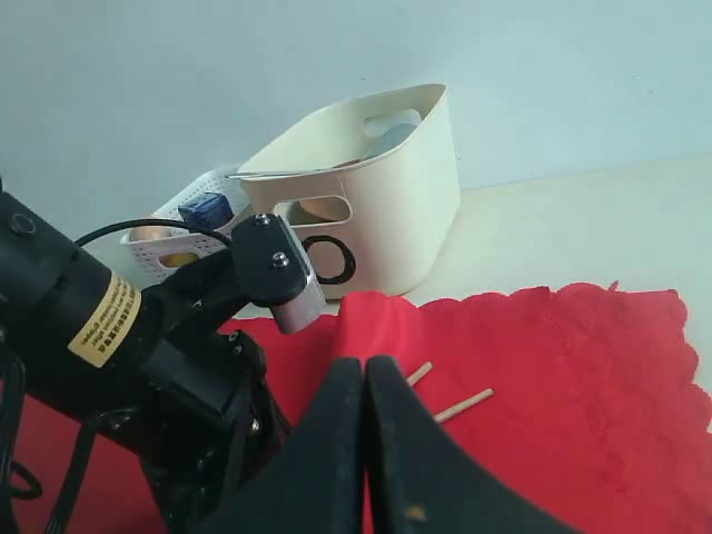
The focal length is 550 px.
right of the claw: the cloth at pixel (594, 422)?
yes
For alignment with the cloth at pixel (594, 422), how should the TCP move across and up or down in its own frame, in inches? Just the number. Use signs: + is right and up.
5.7, -5.6
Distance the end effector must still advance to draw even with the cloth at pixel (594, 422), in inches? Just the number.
6.9
